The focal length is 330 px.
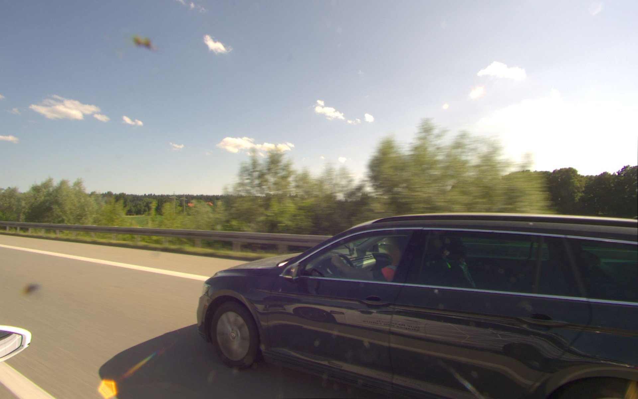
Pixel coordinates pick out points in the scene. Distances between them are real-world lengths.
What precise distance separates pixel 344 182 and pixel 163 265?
9690 millimetres

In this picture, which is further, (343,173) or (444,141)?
(343,173)

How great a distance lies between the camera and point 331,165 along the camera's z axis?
15.7m

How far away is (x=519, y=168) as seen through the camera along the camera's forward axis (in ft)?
36.7

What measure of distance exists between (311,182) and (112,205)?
1477 cm

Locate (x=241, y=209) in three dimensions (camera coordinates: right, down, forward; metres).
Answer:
(-4.40, 0.25, 18.47)

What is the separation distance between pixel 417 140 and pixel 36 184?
127 ft

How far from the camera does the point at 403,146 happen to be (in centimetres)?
1497

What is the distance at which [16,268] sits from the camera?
27.5 ft

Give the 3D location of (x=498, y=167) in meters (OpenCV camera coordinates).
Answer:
(7.21, -1.49, 13.15)

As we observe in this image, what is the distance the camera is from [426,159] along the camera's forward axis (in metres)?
15.7

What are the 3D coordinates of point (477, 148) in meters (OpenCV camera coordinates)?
(7.04, -2.45, 14.58)

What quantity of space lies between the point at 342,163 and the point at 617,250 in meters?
14.5

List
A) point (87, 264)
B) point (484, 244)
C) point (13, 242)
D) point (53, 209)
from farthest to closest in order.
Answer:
1. point (53, 209)
2. point (13, 242)
3. point (87, 264)
4. point (484, 244)

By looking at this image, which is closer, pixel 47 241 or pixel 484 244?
pixel 484 244

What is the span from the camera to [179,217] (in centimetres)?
2406

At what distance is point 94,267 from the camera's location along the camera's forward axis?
8.42 m

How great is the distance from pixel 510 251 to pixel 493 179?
409 inches

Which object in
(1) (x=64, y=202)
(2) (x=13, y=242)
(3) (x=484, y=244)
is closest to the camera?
(3) (x=484, y=244)

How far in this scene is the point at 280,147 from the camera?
1766cm

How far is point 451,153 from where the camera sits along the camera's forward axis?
517 inches

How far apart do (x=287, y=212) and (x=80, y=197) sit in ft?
93.8

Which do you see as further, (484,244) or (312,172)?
(312,172)
